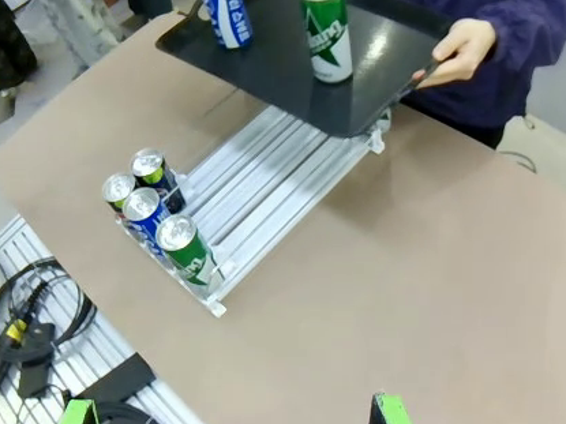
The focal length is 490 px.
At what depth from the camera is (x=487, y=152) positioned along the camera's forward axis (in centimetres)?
75.3

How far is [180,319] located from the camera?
0.682 m

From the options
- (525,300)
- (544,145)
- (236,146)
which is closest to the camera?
(525,300)

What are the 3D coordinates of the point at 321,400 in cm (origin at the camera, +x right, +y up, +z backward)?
(5.0, -23.3, -58.5)

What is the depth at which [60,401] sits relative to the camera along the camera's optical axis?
2.579 ft

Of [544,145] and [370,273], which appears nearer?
[370,273]

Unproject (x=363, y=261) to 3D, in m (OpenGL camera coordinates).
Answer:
(0.113, -0.068, -0.686)

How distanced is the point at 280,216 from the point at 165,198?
0.571 ft

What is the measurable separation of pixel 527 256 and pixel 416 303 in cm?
17.8

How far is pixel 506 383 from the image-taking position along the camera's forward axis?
0.552 meters

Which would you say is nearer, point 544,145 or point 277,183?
point 277,183

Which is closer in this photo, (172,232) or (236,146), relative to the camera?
(172,232)

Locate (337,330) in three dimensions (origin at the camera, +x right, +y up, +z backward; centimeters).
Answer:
(7.3, -15.4, -63.4)

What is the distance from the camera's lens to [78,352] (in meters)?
0.844

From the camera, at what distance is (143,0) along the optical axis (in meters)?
2.485

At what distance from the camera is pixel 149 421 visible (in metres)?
0.732

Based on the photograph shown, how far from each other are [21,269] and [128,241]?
1.260ft

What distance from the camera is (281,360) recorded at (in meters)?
0.625

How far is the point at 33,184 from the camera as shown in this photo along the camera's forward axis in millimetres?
910

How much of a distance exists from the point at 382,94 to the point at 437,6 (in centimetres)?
26.8

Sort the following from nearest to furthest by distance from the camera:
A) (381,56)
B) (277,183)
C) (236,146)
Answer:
1. (381,56)
2. (277,183)
3. (236,146)

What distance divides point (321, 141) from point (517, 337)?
437 mm

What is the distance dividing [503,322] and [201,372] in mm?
409
